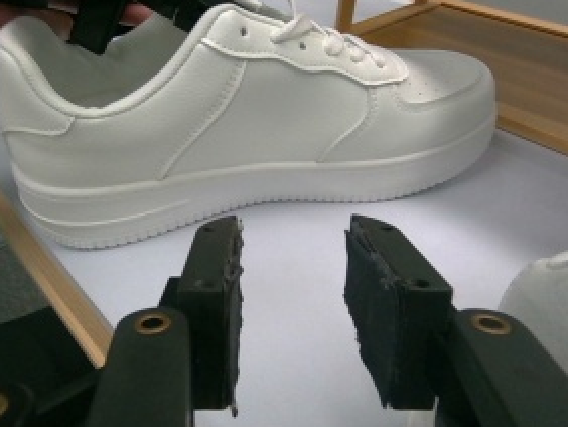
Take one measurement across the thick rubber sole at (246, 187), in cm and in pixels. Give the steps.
Real span ≈ 25.0 cm
Edge pixels: (29, 212), (471, 162)
Span in pixels = sqrt((471 - 29)^2 + (212 - 162)^2) = 445 px
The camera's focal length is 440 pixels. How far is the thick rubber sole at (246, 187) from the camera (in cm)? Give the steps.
Distance = focal length * real span / span in pixels = 440 * 25.0 / 445 = 24.7 cm
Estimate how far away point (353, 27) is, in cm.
43.4
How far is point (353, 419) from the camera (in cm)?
16.5
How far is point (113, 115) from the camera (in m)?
0.189
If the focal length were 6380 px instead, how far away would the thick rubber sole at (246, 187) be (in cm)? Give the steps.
Distance = focal length * real span / span in pixels = 6380 * 25.0 / 445 = 358.4 cm
